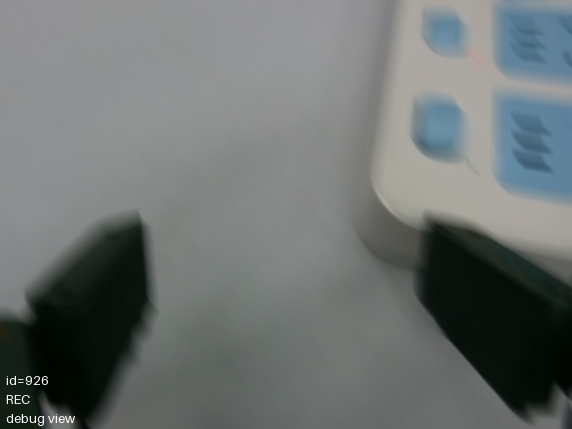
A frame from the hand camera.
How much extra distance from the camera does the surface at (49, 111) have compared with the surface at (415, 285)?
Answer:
about 3.2 centimetres
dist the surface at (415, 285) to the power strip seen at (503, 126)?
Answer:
about 5.3 centimetres
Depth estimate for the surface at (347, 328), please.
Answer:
about 11.9 centimetres
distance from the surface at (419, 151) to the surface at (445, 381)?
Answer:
about 6.6 centimetres
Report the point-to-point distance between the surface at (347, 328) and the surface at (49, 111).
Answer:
about 14.8 centimetres
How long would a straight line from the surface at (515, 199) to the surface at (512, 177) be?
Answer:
about 0.7 centimetres
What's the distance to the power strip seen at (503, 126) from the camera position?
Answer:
about 11.7 centimetres
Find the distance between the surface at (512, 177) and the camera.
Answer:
about 10.9 centimetres
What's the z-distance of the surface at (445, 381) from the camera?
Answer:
about 11.3 centimetres
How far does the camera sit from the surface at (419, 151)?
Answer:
about 11.4 centimetres
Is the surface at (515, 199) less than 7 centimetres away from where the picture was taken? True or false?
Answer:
false
